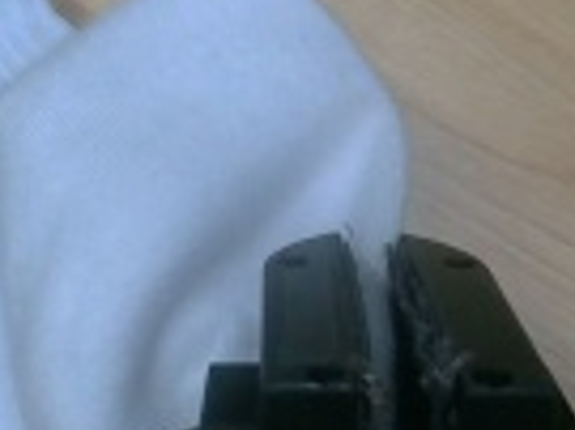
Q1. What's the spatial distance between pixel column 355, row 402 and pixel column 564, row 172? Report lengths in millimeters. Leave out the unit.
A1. 107

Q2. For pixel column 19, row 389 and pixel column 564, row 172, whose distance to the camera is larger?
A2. pixel column 564, row 172

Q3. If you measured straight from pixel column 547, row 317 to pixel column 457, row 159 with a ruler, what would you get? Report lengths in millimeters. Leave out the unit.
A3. 33

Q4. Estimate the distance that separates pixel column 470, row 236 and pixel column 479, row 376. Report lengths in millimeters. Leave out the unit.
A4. 90

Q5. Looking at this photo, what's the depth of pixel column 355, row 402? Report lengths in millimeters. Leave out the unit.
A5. 76

